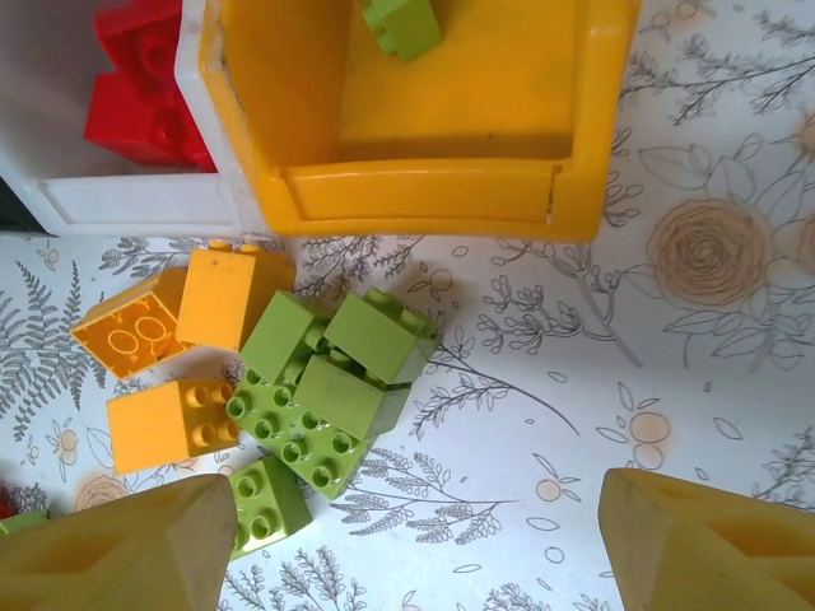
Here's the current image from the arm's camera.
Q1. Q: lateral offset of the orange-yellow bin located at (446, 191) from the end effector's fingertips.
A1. right by 1.1 centimetres

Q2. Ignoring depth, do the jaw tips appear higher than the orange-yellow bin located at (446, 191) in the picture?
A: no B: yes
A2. A

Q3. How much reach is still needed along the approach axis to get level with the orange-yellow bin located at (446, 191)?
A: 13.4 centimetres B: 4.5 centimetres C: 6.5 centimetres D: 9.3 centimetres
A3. D

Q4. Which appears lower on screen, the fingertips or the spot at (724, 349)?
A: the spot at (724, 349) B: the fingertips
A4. B

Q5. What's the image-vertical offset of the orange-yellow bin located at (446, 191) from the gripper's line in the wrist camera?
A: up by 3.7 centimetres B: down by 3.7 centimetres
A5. A

